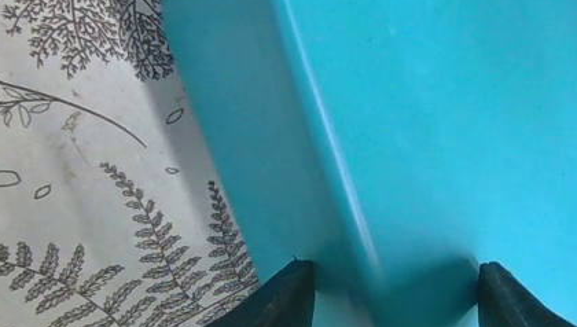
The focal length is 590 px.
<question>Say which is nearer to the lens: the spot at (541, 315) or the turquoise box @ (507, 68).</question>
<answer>the spot at (541, 315)</answer>
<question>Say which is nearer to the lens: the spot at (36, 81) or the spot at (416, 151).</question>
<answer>the spot at (416, 151)</answer>
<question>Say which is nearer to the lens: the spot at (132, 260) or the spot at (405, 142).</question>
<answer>the spot at (405, 142)</answer>
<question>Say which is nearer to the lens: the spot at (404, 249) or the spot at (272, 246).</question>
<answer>the spot at (404, 249)</answer>
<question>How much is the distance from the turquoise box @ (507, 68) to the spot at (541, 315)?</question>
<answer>2.8 in</answer>
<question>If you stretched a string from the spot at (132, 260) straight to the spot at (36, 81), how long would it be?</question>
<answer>1.9 in</answer>
